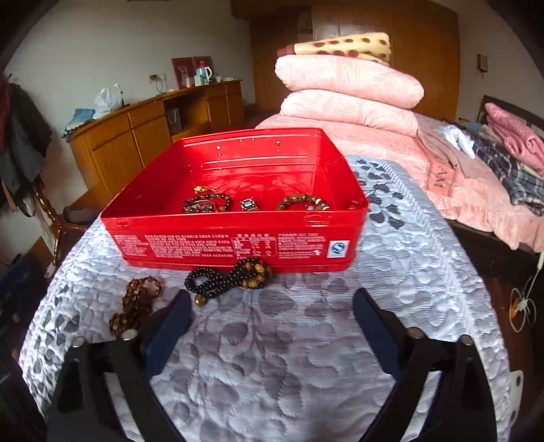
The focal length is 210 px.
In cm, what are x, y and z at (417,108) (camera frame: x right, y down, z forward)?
(221.9, -188.1, 219.4)

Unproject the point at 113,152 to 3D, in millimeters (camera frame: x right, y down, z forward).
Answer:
(-1150, -575, 1111)

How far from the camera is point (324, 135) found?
0.916 ft

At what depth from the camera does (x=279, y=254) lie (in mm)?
167

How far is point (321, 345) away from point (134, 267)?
0.668 ft

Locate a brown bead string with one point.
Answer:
(136,303)

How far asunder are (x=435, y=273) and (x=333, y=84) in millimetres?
833

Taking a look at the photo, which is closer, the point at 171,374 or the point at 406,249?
the point at 171,374

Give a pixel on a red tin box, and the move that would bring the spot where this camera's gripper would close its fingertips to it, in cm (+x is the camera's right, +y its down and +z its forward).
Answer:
(235,235), offset (-2.9, -3.4, 2.5)

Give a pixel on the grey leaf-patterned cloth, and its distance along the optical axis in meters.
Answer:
(306, 357), 0.127 meters

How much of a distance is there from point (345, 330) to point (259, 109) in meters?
4.15

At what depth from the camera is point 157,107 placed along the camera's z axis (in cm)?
134.2

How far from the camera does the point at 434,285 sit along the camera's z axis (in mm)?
153

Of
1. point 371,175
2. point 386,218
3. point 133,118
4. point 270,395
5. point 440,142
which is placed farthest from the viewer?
point 133,118

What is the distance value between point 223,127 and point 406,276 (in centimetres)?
260.0

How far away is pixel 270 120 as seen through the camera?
823 millimetres

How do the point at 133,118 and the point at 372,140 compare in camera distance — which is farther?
the point at 133,118

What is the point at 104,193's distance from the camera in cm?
117.5

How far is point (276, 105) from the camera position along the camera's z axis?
11.397ft

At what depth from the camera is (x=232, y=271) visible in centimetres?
16.8
